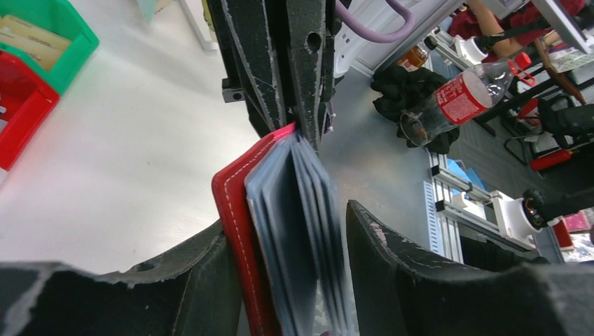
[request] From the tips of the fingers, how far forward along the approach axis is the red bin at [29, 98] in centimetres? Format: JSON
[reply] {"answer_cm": 22.9}
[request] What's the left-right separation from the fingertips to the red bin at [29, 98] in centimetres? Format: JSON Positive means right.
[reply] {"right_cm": -33.7}
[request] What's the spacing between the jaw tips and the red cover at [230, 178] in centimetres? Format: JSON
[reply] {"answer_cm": 5.4}
